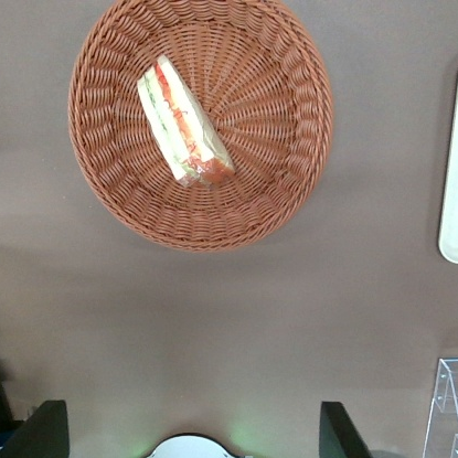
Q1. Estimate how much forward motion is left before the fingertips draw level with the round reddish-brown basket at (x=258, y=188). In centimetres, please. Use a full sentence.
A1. For the fingertips to be even with the round reddish-brown basket, the arm must advance 39.5 centimeters.

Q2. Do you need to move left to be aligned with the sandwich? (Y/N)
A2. Y.

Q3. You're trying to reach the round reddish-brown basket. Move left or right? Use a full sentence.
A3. Horizontally, the round reddish-brown basket is offset from the gripper to the right.

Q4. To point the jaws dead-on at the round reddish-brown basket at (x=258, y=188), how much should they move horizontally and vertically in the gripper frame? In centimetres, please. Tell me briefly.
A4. The gripper should go 5.1 centimeters right and 9.2 centimeters up.

